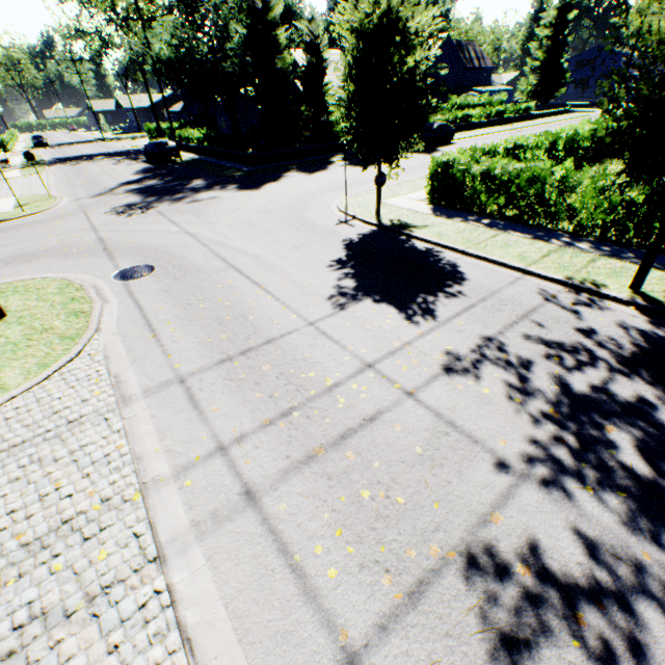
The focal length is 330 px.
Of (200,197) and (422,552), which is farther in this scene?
(200,197)

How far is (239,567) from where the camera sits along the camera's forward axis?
3.39m

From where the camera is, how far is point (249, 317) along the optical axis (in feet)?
24.1

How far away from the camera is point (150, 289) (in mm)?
8836

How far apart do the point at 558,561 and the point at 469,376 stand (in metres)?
2.68

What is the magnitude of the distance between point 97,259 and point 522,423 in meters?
12.5

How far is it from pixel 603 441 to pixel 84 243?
51.0 feet

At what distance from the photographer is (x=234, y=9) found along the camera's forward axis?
24.1m

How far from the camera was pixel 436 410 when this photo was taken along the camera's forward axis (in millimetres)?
4926

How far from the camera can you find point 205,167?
25094 millimetres

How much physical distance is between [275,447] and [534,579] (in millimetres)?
3131

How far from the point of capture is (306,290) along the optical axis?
325 inches

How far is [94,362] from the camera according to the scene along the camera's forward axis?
6316 mm

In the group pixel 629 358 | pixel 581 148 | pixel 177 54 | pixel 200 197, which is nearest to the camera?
pixel 629 358

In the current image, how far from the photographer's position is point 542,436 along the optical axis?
4465 millimetres

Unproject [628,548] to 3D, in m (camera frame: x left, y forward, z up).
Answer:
(-2.98, 3.35, -2.17)

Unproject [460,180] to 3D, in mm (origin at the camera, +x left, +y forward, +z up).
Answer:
(-4701, 12180, 5576)

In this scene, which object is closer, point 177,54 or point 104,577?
point 104,577

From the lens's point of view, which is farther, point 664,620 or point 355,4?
point 355,4

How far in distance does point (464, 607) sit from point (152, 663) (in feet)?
9.05

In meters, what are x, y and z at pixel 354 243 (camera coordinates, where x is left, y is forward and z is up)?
(-0.72, 10.76, 2.87)

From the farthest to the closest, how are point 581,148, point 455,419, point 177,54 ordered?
1. point 177,54
2. point 581,148
3. point 455,419

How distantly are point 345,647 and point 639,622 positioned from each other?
256cm
